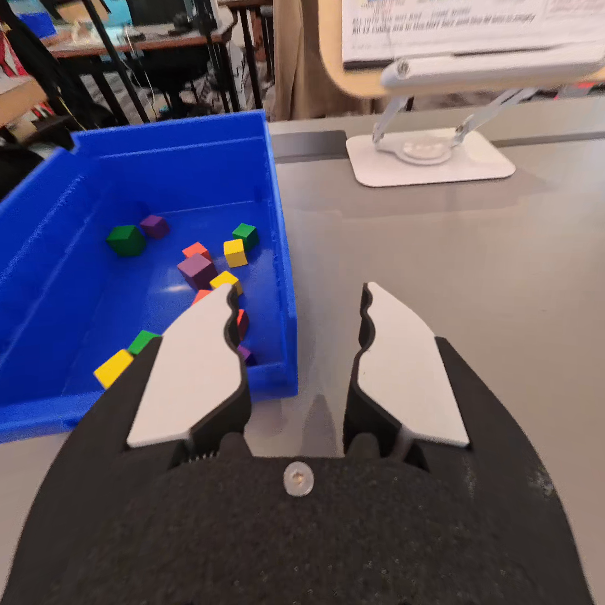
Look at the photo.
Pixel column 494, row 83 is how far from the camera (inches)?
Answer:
10.0in.
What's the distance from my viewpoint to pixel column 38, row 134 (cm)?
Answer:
77.6cm.
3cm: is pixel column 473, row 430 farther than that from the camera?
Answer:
Yes.
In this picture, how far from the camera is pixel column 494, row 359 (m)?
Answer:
0.205m.
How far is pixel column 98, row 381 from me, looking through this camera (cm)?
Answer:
21.4cm.
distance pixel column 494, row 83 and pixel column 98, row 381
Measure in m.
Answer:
0.465m.
